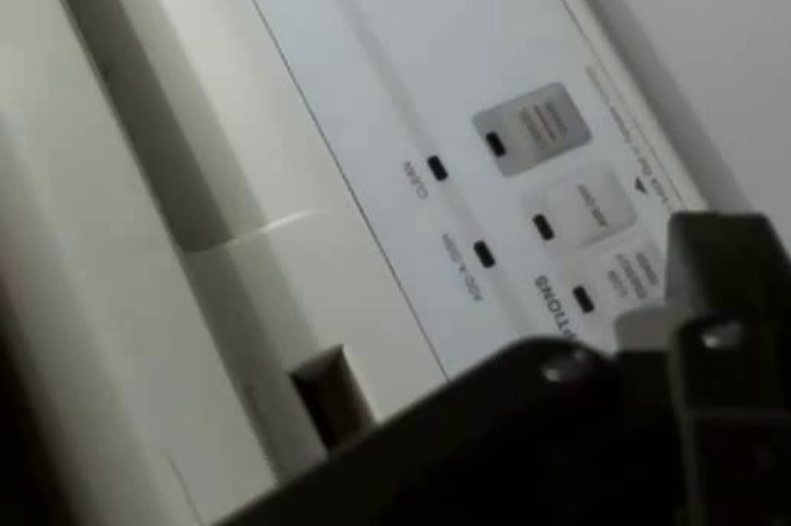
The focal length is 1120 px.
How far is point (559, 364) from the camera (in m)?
0.118
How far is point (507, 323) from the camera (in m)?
0.237
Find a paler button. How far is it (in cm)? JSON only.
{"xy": [589, 208], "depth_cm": 25.3}
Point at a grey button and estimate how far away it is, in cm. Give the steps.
Location: (553, 121)
Opposite edges: (489, 148), (576, 108)
Apparent size = √((576 − 489)² + (148 − 108)²) = 96 px
Real size ≈ 2.3 cm
Distance from the camera = focal length × real size / apparent size = 1120 × 2.3 / 96 = 26.8 cm
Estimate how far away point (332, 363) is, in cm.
23.3
